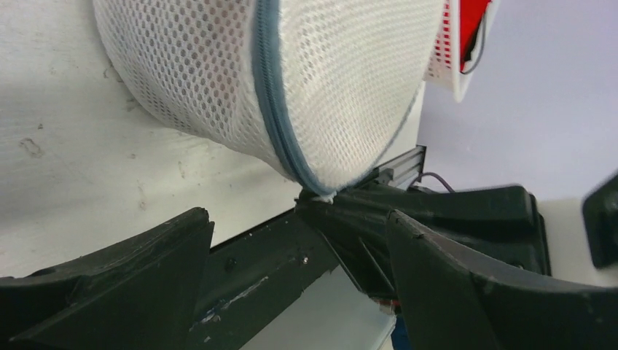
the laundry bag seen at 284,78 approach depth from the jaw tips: 0.023 m
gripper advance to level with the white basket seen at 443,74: 0.332 m
